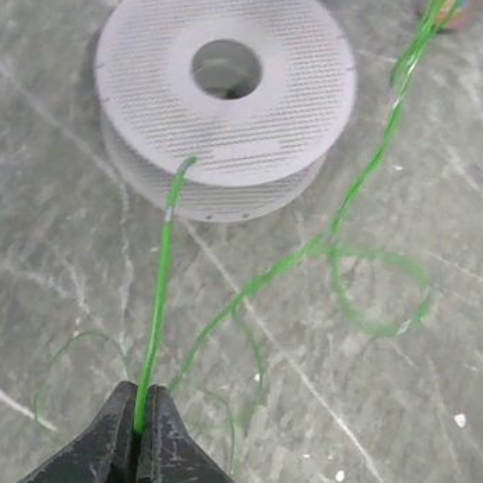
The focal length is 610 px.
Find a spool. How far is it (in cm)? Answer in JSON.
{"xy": [222, 62], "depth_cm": 49.0}
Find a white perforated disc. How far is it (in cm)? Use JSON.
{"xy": [214, 204], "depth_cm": 49.8}
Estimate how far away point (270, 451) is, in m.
0.454
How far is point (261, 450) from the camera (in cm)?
45.3
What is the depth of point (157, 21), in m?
0.466
